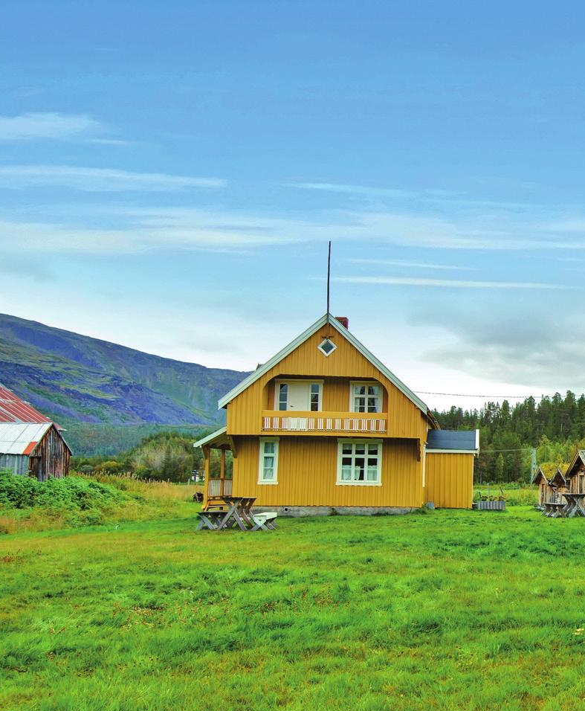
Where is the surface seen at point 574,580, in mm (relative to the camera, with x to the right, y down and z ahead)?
(5258, 4190, 13949)

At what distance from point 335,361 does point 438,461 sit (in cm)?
934

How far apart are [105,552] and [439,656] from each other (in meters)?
12.1

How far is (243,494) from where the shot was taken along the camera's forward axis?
33.6 metres

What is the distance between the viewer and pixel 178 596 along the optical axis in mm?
12797

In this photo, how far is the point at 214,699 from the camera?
25.1 ft

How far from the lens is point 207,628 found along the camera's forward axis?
10433 millimetres

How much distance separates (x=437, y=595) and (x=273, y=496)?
21453mm

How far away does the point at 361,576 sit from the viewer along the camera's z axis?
14356mm

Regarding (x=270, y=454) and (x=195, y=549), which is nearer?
(x=195, y=549)

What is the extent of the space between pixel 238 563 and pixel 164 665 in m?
7.63

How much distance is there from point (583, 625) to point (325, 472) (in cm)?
2378

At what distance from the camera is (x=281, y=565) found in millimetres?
16001

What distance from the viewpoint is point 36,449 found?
47.6 metres

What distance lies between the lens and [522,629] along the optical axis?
10.1 metres

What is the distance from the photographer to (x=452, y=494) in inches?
1519

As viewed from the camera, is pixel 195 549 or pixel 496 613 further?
pixel 195 549

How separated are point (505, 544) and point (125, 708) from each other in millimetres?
13774

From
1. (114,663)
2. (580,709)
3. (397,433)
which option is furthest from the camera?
(397,433)

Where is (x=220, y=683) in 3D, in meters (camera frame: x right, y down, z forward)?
(-0.79, 3.58, 8.15)

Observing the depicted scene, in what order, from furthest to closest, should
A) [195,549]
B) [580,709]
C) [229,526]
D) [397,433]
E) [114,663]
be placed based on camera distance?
1. [397,433]
2. [229,526]
3. [195,549]
4. [114,663]
5. [580,709]

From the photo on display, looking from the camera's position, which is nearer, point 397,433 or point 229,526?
point 229,526

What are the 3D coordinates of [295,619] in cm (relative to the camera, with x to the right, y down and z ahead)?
(4, 379, 1069)
